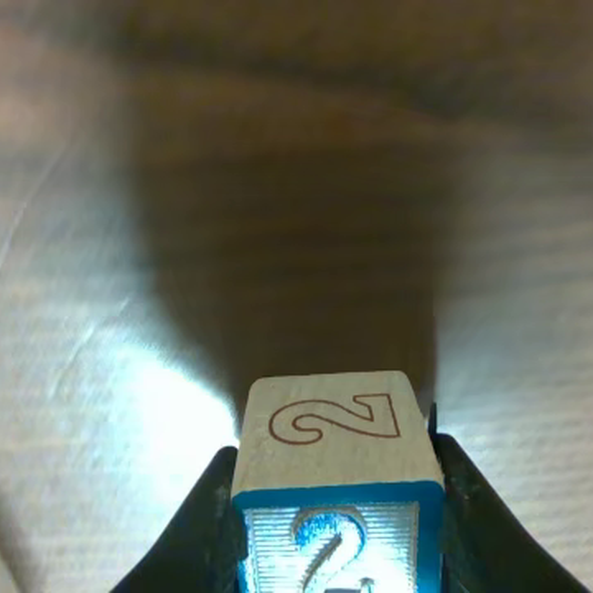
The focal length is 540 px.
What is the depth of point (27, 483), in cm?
11.0
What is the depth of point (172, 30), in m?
0.07
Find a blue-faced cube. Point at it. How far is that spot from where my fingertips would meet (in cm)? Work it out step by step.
Where the fingertips would meet: at (321, 490), depth ≈ 9.5 cm
Blue-faced cube: at (336, 480), depth ≈ 7.7 cm
Ahead = object depth - fingertip depth = 7.7 - 9.5 = -1.8 cm
Right of the fingertips ≈ 0.2 cm
Down from the fingertips ≈ -0.8 cm
Distance = √(ahead² + right² + down²) = √((-1.8)² + 0.2² + (-0.8)²) = 2.0 cm
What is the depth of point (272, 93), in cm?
7.8
